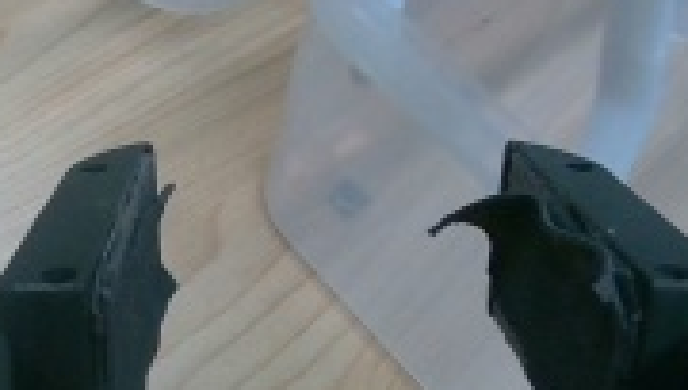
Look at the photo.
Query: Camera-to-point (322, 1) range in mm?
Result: 179 mm.
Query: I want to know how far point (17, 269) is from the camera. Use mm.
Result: 79 mm.
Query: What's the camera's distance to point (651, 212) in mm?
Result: 96 mm.
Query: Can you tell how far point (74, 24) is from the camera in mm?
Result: 277 mm.
